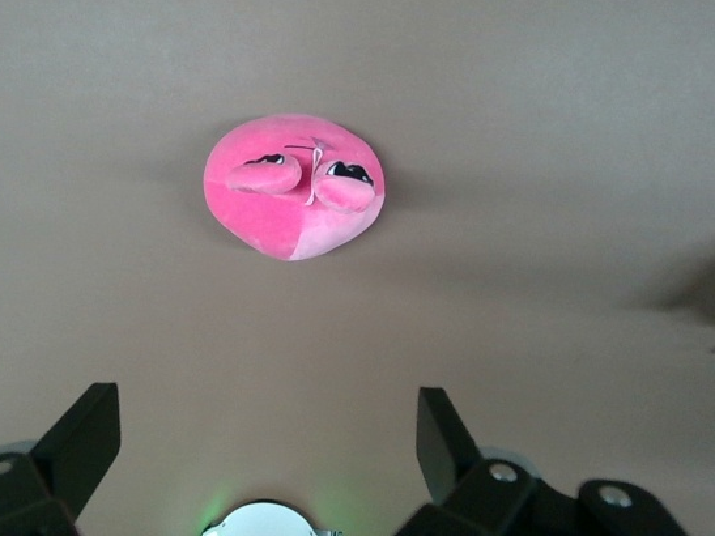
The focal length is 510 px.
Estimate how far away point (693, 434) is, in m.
0.639
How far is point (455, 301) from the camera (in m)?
0.616
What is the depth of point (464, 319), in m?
0.621
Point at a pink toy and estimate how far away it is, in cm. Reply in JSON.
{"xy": [292, 182], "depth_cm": 41.6}
